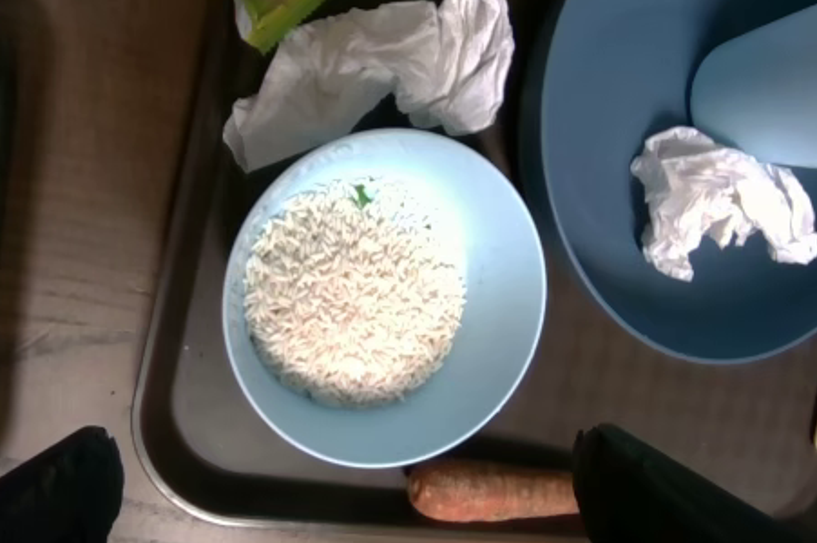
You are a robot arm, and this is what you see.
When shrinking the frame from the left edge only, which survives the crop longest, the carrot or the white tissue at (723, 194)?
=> the white tissue
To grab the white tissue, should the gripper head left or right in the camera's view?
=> right
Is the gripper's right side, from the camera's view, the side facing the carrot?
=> yes
